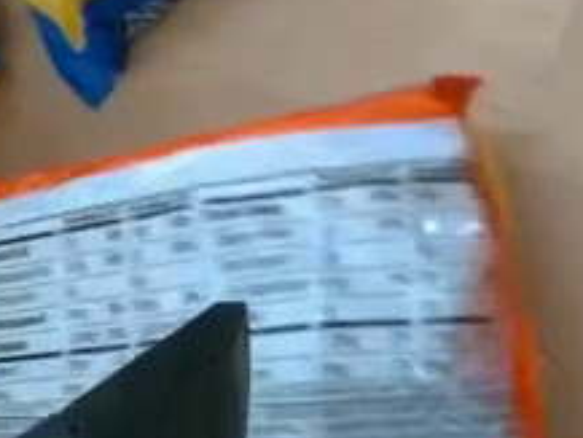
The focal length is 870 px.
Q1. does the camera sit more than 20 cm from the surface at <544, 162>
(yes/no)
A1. No

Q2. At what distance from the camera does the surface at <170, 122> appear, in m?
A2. 0.188 m

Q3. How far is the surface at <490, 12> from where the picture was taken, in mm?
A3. 157 mm

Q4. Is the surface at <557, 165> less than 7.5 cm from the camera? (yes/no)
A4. No

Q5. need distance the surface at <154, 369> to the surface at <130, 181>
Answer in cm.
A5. 7.7 cm

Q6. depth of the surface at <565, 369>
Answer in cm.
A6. 14.4 cm

